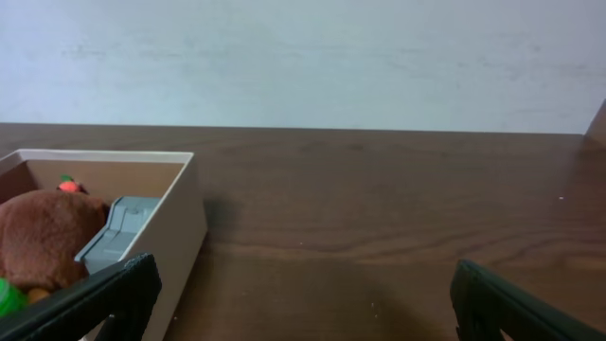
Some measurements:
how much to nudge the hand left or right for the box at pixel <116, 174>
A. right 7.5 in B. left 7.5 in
B. left 7.5 in
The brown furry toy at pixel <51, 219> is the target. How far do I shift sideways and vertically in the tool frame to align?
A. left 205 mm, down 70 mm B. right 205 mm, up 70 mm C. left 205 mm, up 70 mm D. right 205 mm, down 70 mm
A. left 205 mm, down 70 mm
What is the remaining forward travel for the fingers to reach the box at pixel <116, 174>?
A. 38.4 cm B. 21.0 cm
B. 21.0 cm
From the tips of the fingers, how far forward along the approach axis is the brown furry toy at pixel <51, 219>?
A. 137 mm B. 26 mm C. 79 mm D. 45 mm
A. 137 mm
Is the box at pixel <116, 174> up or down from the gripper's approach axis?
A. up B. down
B. down
